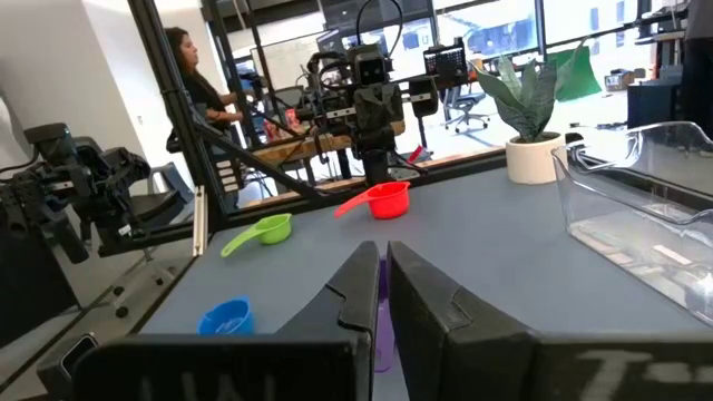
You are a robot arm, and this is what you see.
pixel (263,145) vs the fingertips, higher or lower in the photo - higher
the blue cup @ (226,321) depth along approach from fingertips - 0.24 m
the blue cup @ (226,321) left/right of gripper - left
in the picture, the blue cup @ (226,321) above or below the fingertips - below
